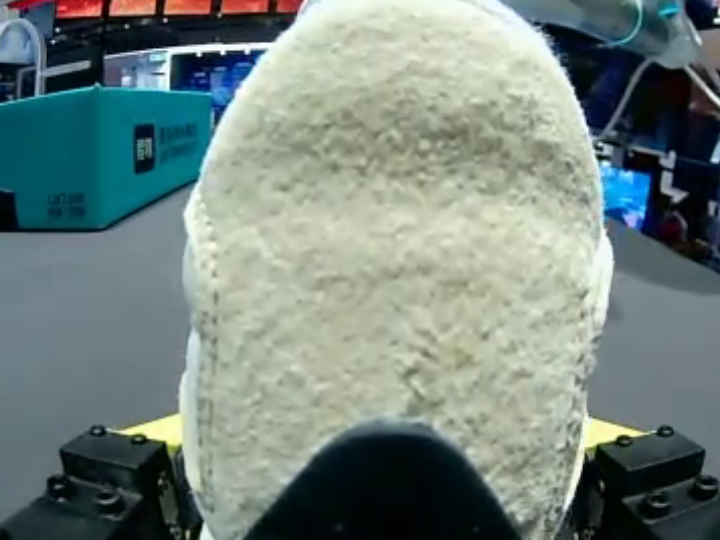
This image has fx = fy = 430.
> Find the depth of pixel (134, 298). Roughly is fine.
239 millimeters
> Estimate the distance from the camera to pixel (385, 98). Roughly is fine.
53 millimeters
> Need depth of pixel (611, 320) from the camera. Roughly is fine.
229 millimeters
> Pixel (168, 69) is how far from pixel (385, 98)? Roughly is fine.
6144 millimeters
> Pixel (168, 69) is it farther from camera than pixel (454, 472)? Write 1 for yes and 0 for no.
1
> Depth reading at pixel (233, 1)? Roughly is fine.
4764 millimeters
